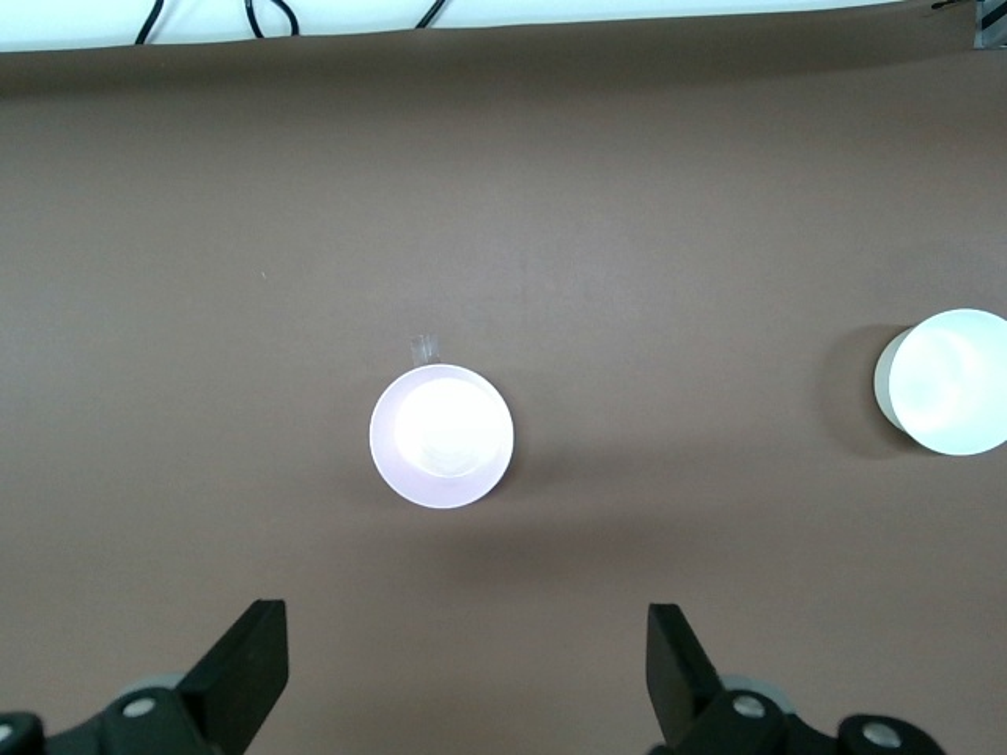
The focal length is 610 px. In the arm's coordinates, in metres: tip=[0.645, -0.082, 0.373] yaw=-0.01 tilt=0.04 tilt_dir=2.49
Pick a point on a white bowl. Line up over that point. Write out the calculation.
White bowl: at (442, 428)
Spot straight below the gripper: (510, 430)
Gap right in the image ≈ -0.060 m
Gap up in the image ≈ -0.001 m
Image right, in the arm's axes = (cos(yaw), sin(yaw)) = (cos(-0.01), sin(-0.01)) = (1.000, -0.010)
Image up, in the arm's axes = (-sin(yaw), cos(yaw)) = (0.010, 1.000)
Move = gap right · image right + gap up · image up = -0.060 · (1.000, -0.010) + (-0.001) · (0.010, 1.000) = (-0.060, 0.000) m
Goal = tip + move = (0.645, -0.082) + (-0.060, 0.000) = (0.585, -0.082) m
Distance to move = √((-0.060)² + 0.000²) = 0.060 m
Lined up already (within 0.02 m)? 0.060 ≥ 0.02, so no
